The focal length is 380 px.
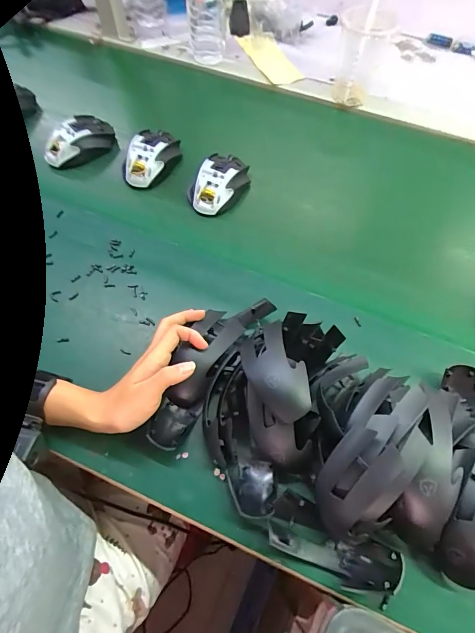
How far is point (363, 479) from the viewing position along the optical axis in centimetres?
31.3

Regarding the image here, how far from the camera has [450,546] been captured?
327mm

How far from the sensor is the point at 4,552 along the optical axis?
0.782ft

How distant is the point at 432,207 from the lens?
617 mm

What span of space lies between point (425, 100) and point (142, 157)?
1.796 feet

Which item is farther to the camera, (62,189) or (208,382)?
(62,189)

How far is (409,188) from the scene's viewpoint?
0.62m

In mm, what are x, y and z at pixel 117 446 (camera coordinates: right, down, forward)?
(-128, 139, 402)

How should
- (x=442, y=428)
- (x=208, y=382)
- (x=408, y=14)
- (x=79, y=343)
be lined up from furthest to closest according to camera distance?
(x=408, y=14) > (x=79, y=343) > (x=208, y=382) > (x=442, y=428)

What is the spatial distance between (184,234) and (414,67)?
2.046ft

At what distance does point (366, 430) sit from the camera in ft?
1.05

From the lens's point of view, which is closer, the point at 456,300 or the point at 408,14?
the point at 456,300

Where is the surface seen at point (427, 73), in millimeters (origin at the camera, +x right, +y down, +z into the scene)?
(382, -488, 753)

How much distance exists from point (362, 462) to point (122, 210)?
0.47 metres

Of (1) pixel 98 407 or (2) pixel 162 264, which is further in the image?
(2) pixel 162 264

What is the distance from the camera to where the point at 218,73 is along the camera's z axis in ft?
2.37

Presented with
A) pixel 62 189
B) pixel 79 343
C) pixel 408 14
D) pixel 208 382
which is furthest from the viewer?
pixel 408 14

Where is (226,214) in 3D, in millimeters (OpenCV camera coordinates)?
(-16, -154, 565)

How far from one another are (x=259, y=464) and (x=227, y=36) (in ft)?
2.69

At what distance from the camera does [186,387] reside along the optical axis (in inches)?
16.22

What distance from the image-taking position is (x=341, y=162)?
64.8 cm

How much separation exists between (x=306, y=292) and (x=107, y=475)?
1.047ft

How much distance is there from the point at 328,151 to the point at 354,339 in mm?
358
